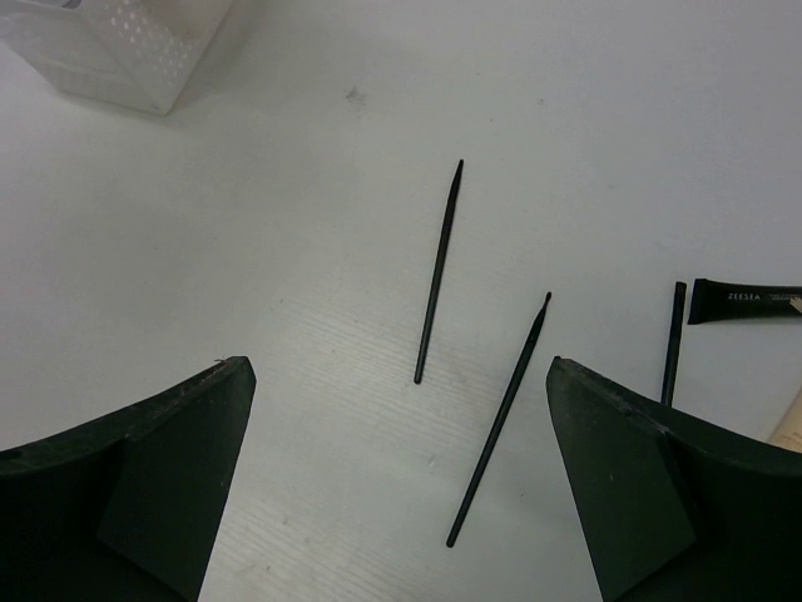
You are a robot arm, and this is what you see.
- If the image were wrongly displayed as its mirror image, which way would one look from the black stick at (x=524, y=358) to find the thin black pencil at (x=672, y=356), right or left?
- Left.
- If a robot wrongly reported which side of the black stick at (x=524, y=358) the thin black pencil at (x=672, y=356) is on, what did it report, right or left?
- Left.
